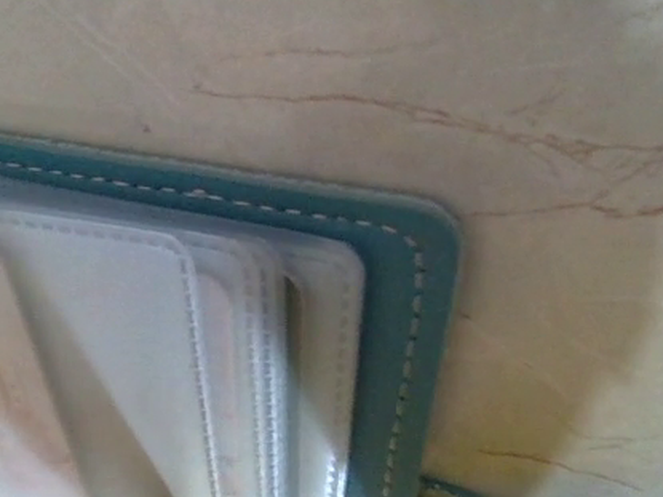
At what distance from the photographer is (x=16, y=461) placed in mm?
90

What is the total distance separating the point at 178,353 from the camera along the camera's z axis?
74 mm

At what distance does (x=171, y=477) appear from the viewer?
0.273 ft

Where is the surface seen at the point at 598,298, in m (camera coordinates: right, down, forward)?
(0.027, 0.005, 0.066)

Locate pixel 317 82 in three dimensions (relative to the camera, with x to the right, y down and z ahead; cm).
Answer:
(-0.2, -1.6, 6.4)

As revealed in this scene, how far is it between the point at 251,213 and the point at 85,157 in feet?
0.071

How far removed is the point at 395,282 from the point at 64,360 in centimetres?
4.4

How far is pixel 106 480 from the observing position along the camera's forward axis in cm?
8.7

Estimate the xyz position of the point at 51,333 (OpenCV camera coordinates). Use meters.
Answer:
(-0.035, 0.011, 0.077)

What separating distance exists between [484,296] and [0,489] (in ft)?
0.264

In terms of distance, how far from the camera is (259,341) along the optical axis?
0.072 metres

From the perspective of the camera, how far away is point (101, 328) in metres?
0.075

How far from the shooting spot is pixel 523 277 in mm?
67

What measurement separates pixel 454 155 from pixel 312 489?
0.158ft

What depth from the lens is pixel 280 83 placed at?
65mm

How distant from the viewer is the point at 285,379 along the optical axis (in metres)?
0.074
